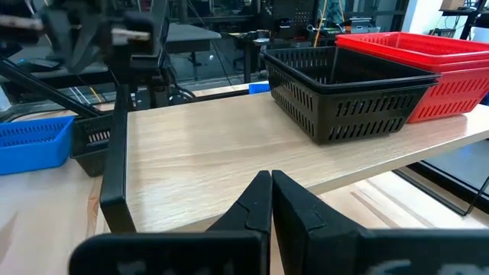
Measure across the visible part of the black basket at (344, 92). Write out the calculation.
Physical span ≈ 15.0 cm
Opposite edges: (273, 97), (427, 89)
Span in the image = √((427 − 273)² + (97 − 89)²) = 154 px
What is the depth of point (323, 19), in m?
2.745
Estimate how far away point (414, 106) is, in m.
0.217
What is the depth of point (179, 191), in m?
0.173
